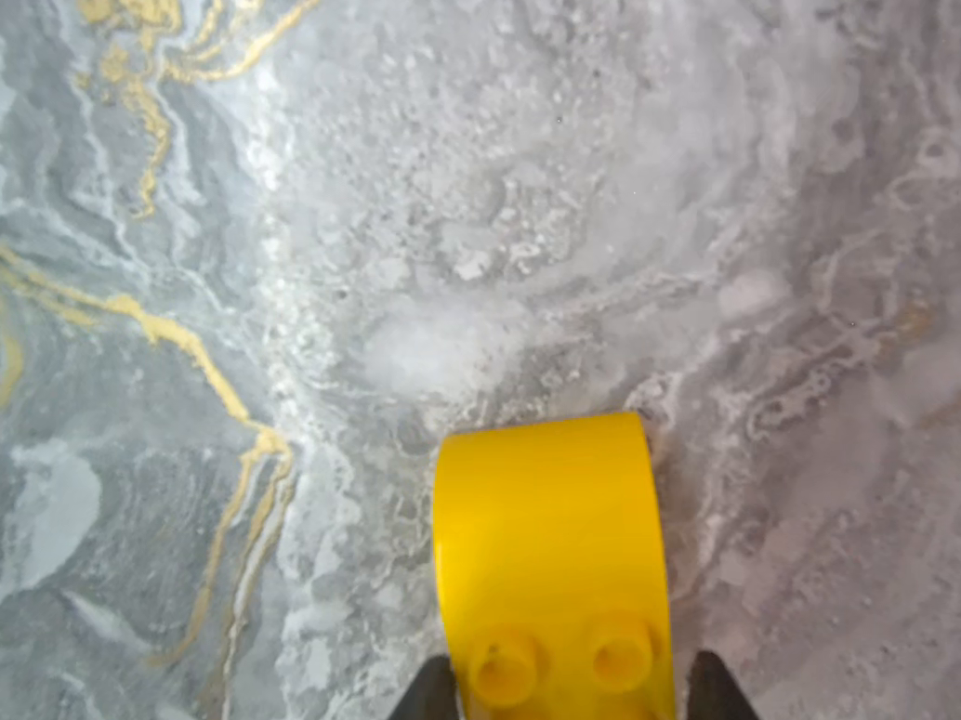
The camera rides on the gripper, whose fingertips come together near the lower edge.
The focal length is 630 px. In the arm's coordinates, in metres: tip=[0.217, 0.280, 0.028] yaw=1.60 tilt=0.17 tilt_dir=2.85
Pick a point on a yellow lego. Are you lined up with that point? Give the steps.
Yellow lego: at (547, 530)
Where the gripper would land: (561, 691)
Error right in the picture ≈ -0.002 m
Error up in the picture ≈ 0.027 m
Picture right, in the arm's axes = (cos(yaw), sin(yaw)) = (cos(1.60), sin(1.60)) = (-0.029, 1.000)
Picture up, in the arm's axes = (-sin(yaw), cos(yaw)) = (-1.000, -0.029)
Move = error right × picture right + error up × picture up = -0.002 × (-0.029, 1.000) + 0.027 × (-1.000, -0.029) = (-0.027, -0.003) m
Target = tip + move = (0.217, 0.280) + (-0.027, -0.003) = (0.190, 0.277) m
Length of the move = √((-0.027)² + (-0.003)²) = 0.027 m
Lined up (within 0.02 m)? 0.027 ≥ 0.02, so no
